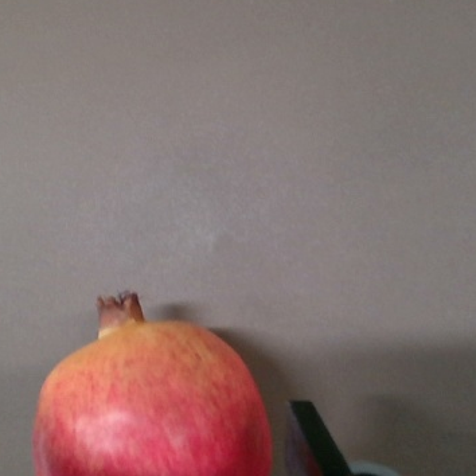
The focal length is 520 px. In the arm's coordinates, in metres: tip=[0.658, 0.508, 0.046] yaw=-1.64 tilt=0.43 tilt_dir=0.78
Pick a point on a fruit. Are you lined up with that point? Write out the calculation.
Fruit: pixel (155, 440)
Where the gripper would land: (137, 410)
Gap right in the picture ≈ 0.016 m
Gap up in the picture ≈ -0.002 m
Picture right, in the arm's axes = (cos(yaw), sin(yaw)) = (cos(-1.64), sin(-1.64)) = (-0.069, -0.998)
Picture up, in the arm's axes = (-sin(yaw), cos(yaw)) = (0.998, -0.069)
Move = gap right · picture right + gap up · picture up = 0.016 · (-0.069, -0.998) + (-0.002) · (0.998, -0.069) = (-0.003, -0.016) m
New position = tip + move = (0.658, 0.508) + (-0.003, -0.016) = (0.655, 0.492) m
Length of the move = √((-0.003)² + (-0.016)²) = 0.016 m
Lined up (within 0.02 m)? 0.016 < 0.02, so yes
